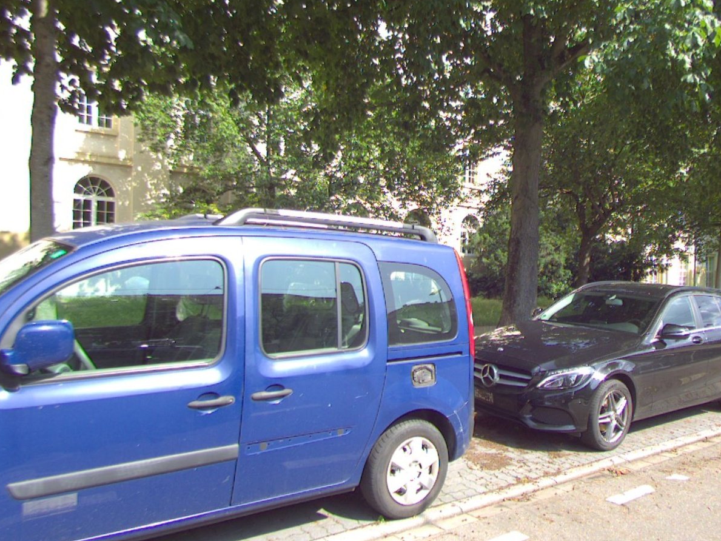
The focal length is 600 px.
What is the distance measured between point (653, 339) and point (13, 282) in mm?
5378

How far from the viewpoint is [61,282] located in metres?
2.81

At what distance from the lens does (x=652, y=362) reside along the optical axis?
18.4 ft

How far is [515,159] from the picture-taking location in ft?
35.3

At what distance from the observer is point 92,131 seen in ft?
80.2

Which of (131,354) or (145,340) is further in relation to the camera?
(131,354)

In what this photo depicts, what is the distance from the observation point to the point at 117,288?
9.53 feet

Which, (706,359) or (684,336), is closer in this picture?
(684,336)

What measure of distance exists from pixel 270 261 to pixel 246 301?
1.12 feet

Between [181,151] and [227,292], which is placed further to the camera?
[181,151]

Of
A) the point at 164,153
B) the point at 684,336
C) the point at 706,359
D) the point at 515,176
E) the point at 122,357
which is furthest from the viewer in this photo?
the point at 164,153

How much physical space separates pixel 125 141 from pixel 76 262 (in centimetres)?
2403

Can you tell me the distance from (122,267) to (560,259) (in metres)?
29.1

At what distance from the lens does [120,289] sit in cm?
287

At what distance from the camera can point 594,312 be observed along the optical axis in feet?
24.6

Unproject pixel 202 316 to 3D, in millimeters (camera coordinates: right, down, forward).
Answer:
(-806, 230, 3177)

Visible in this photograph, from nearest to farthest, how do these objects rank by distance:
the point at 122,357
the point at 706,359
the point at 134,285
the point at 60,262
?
the point at 60,262 → the point at 134,285 → the point at 122,357 → the point at 706,359

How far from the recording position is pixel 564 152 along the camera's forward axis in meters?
16.6

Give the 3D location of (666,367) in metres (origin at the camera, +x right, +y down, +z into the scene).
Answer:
(2.99, 0.92, 5.64)

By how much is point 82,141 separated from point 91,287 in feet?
78.8

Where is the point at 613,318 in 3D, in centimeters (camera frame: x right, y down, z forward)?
(322, 59, 738)

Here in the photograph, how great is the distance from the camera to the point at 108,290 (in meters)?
2.87

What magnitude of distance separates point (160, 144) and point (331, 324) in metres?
23.4
